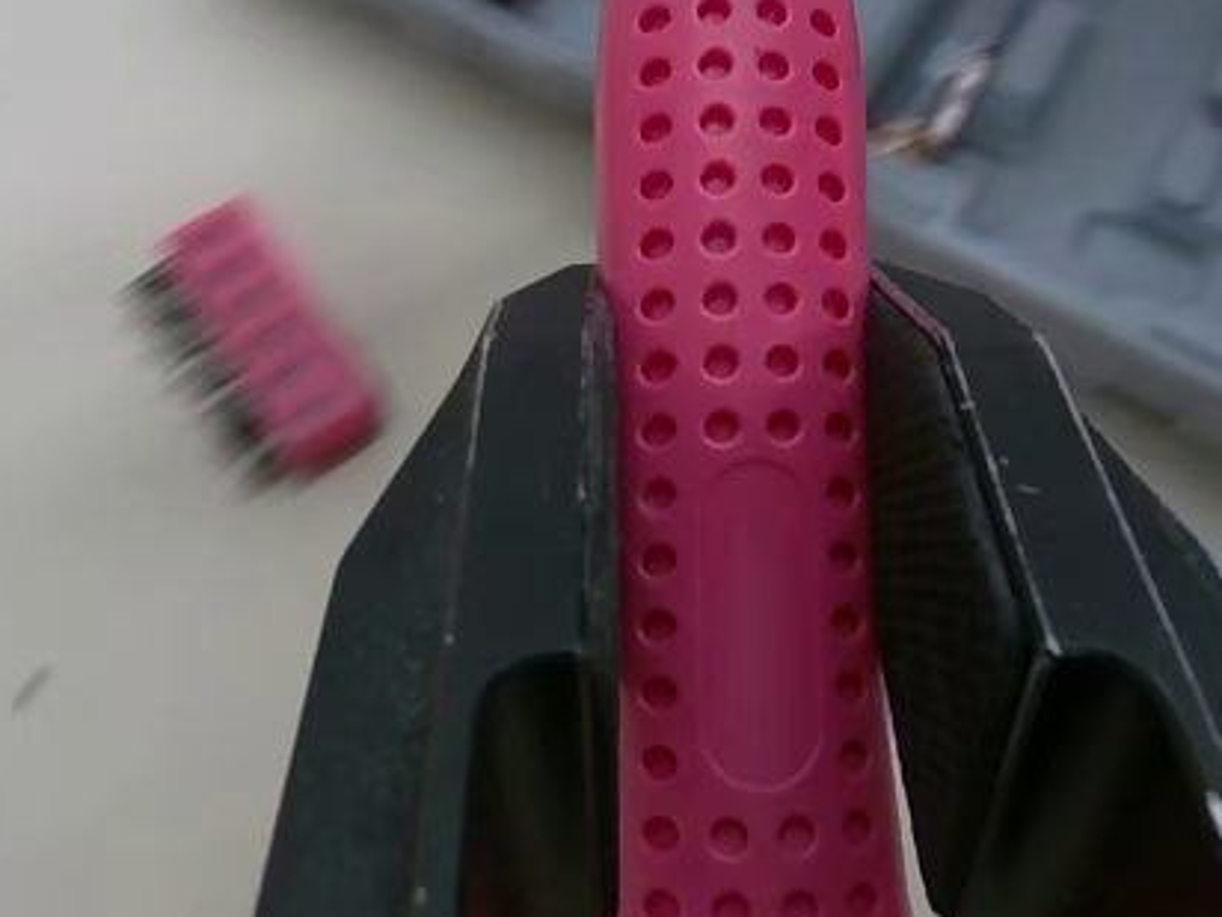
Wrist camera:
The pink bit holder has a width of 0.026 metres.
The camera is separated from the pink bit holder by 0.198 metres.
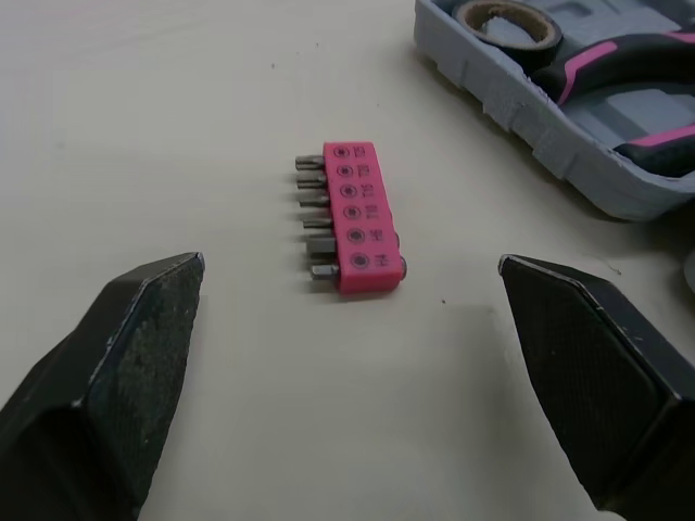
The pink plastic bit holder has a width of 0.023 metres.
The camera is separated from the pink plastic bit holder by 0.110 metres.
